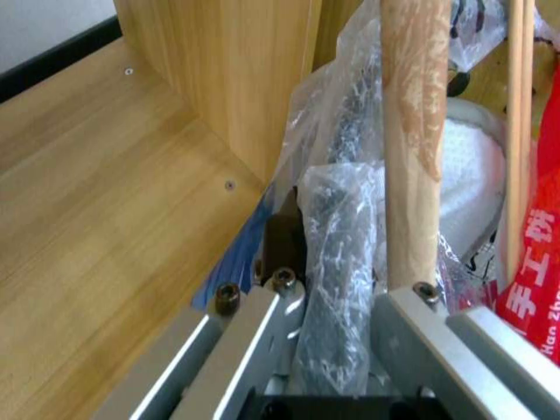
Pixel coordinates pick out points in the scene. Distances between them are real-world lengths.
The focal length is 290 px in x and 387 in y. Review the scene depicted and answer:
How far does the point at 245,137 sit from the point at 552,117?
297 mm

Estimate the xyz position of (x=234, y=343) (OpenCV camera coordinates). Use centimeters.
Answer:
(-1.1, 2.5, 7.4)

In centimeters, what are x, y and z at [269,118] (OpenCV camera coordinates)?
(-1.0, -8.0, 32.1)

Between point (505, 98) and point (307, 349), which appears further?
point (505, 98)

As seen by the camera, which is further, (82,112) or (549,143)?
(82,112)

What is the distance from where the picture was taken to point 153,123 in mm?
427

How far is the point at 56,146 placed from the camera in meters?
0.40

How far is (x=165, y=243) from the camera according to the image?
35.0 centimetres

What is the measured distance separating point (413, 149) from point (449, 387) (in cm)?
5.0

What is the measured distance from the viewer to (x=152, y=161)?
15.68 inches

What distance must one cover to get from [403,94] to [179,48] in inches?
14.81

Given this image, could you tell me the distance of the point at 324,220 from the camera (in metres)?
0.10

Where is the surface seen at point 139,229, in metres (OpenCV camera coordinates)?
(-0.173, 0.016, 0.355)

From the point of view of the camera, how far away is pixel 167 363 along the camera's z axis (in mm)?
70

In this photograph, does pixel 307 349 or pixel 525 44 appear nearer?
pixel 307 349

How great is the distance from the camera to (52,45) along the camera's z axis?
53.1 cm

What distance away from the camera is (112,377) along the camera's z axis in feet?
0.94

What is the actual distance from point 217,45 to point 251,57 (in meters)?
0.06

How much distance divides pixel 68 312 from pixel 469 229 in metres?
0.38

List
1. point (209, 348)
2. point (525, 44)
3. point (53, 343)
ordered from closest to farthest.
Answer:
1. point (209, 348)
2. point (525, 44)
3. point (53, 343)

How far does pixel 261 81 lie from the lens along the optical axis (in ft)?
0.99

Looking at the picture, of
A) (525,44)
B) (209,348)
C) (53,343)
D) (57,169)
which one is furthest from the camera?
(57,169)

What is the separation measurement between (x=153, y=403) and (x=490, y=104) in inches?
7.09
